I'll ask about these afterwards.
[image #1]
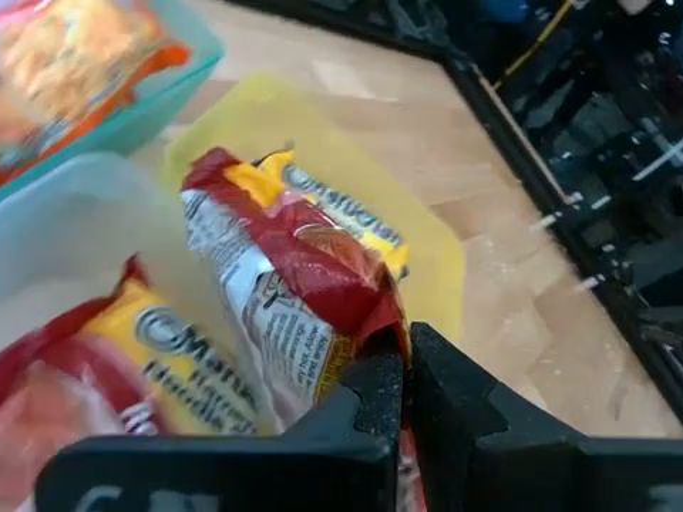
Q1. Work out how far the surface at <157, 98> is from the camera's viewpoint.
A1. The depth is 0.233 m.

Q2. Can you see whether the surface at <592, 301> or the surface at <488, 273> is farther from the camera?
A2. the surface at <592, 301>

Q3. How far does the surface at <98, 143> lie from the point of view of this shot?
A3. Its depth is about 0.201 m.

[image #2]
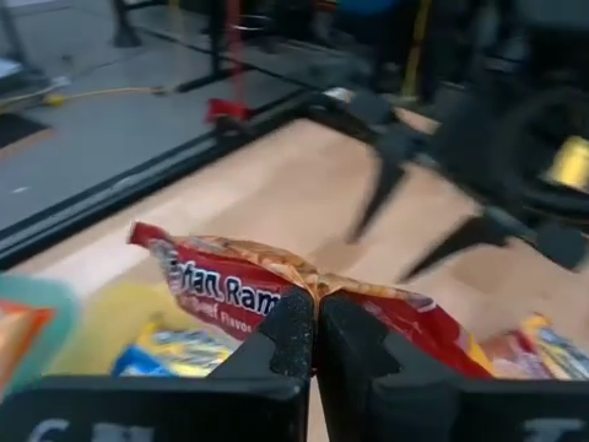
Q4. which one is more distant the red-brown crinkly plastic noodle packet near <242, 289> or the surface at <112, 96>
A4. The farther one is the surface at <112, 96>.

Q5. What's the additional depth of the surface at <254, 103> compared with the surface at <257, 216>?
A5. About 2.451 m.

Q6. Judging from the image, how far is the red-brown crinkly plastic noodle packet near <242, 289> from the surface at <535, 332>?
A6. approx 0.384 m

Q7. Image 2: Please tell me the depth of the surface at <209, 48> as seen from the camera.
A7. Depth: 3.628 m.

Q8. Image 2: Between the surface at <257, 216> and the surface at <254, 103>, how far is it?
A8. Straight line: 2.617 m.

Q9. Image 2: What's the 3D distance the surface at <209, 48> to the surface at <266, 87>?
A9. roughly 0.838 m

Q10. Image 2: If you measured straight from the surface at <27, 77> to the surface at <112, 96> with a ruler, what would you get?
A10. approx 0.701 m

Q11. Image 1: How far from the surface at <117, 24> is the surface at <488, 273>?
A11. They're about 0.401 m apart.

